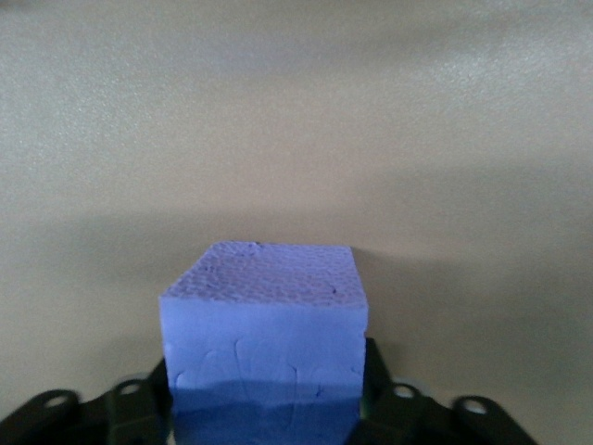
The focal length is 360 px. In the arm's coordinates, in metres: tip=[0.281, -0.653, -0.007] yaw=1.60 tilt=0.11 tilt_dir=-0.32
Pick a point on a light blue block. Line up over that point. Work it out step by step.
Light blue block: pixel (264, 320)
Going straight down, the gripper lands at: (277, 360)
Gap right in the image: about 0.003 m
Gap up in the image: about 0.046 m
Image right, in the arm's axes = (cos(yaw), sin(yaw)) = (cos(1.60), sin(1.60)) = (-0.029, 1.000)
Image up, in the arm's axes = (-sin(yaw), cos(yaw)) = (-1.000, -0.029)
Move = gap right * image right + gap up * image up = 0.003 * (-0.029, 1.000) + 0.046 * (-1.000, -0.029) = (-0.046, 0.002) m
Target = tip + move = (0.281, -0.653) + (-0.046, 0.002) = (0.235, -0.651) m
Length of the move = sqrt((-0.046)^2 + 0.002^2) = 0.046 m
Lined up before the move (within 0.02 m)? 0.046 >= 0.02, so no
